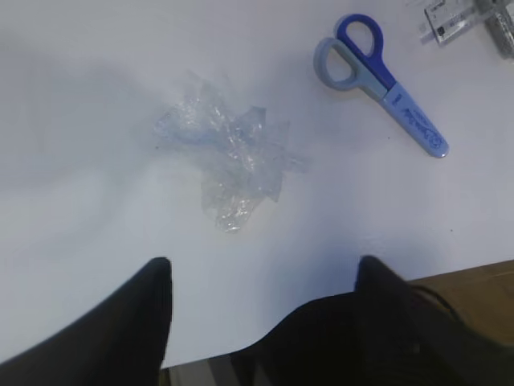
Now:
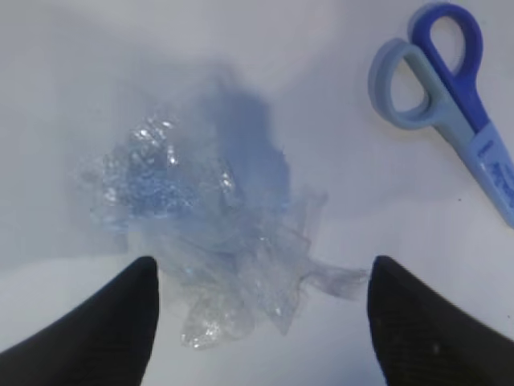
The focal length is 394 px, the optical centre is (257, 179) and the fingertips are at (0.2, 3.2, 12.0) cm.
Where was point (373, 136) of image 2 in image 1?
[322, 97]
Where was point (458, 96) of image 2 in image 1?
[372, 68]
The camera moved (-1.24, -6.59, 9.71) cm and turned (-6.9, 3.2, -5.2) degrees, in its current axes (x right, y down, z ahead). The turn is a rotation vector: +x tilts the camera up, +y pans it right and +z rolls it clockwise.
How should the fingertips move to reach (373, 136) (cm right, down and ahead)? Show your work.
In image 1: (322, 97)
Lens distortion: small
With the camera's turn undone = (322, 97) rotated by (6.9, -3.2, 5.2) degrees = (311, 52)
Shift in y = 52 - 136 = -84 px
Pixels from centre = 52 - 179 = -127 px
Depth = (focal length * move down - pixels from centre * move ahead) / shift = (394 * (-6.59) - (-127) * 9.71) / (-84) = (-2596.46 - (-1233.17)) / (-84) = -1363.29 / (-84) = 16.2 cm
Right of the camera = (x - centre x) * depth / focal length = (373 - 257) * 16.2 / 394 = 4.8 cm
Down from the camera = (y - centre y) * depth / focal length = (136 - 179) * 16.2 / 394 = -1.8 cm
From the fingertips = (right, down, depth) - fingertips = (4.8, -1.8, 16.2) - (0.2, 3.2, 12.0) = (4.6, -5.0, 4.2) cm
Is that point where the fingertips would close? no
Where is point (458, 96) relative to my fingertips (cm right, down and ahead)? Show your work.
In image 1: (372, 68)
Lens distortion: small
With the camera's turn undone = (372, 68) rotated by (6.9, -3.2, 5.2) degrees = (365, 27)
Shift in x = 365 - 458 = -93 px
Pixels from centre = 365 - 257 = 108 px
Depth = (focal length * move right - pixels from centre * move ahead) / shift = (394 * (-1.24) - 108 * 9.71) / (-93) = (-488.56 - 1048.68) / (-93) = -1537.24 / (-93) = 16.5 cm
Right of the camera = (x - centre x) * depth / focal length = (458 - 257) * 16.5 / 394 = 8.4 cm
Down from the camera = (y - centre y) * depth / focal length = (96 - 179) * 16.5 / 394 = -3.5 cm
From the fingertips = (right, down, depth) - fingertips = (8.4, -3.5, 16.5) - (0.2, 3.2, 12.0) = (8.2, -6.7, 4.5) cm
Is that point where the fingertips would close? no
